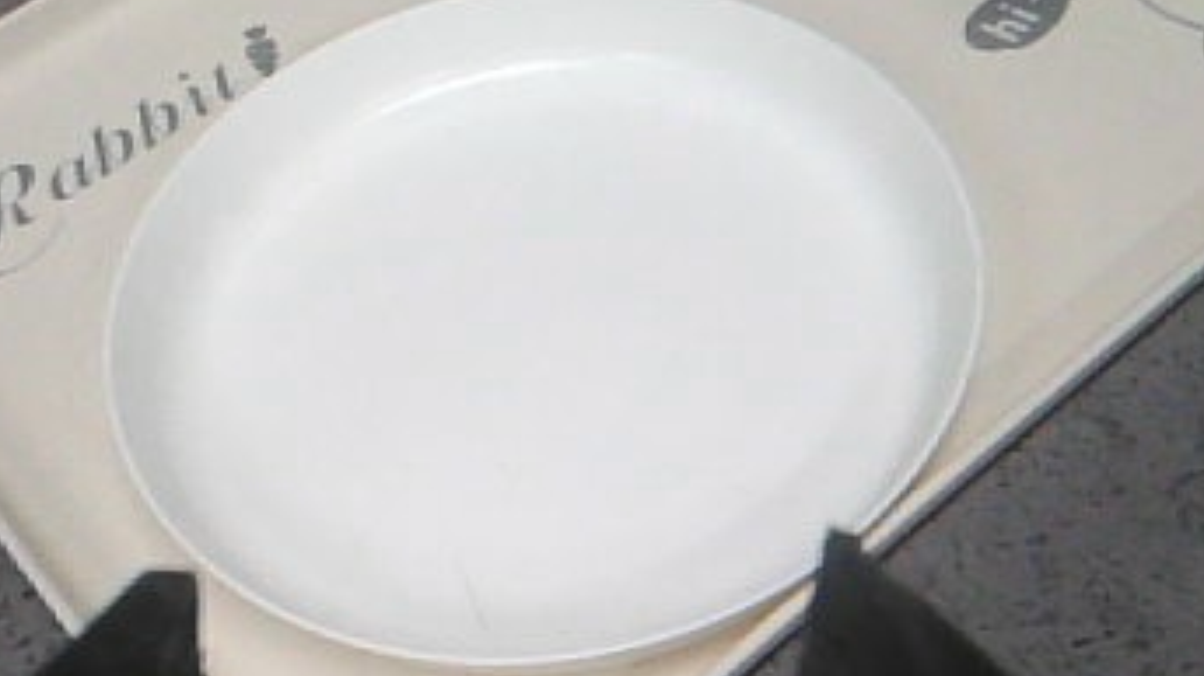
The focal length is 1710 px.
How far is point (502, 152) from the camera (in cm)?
40.7
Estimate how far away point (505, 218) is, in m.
0.394
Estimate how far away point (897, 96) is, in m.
0.376
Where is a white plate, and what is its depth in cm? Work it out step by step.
Location: (558, 299)
Edge pixels: (110, 325), (978, 325)
Size in pixels = 978 - 110 = 868 px
True size ~ 18.2 cm
Depth = focal length * true size / size in pixels = 1710 * 18.2 / 868 = 35.9 cm
